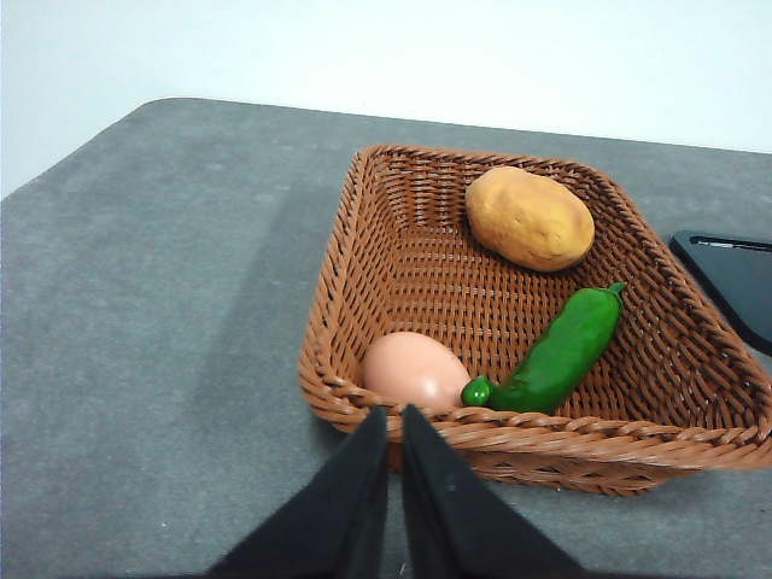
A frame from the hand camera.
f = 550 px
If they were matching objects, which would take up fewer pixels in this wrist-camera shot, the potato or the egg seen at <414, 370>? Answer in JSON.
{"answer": "the potato"}

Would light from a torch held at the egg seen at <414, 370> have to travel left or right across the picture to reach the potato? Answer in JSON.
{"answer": "right"}

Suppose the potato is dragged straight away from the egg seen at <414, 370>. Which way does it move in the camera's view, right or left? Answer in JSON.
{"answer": "right"}

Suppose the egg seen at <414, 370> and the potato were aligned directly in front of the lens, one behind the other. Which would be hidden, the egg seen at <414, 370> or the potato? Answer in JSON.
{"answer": "the potato"}

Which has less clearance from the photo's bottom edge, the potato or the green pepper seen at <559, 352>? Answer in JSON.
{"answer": "the green pepper"}

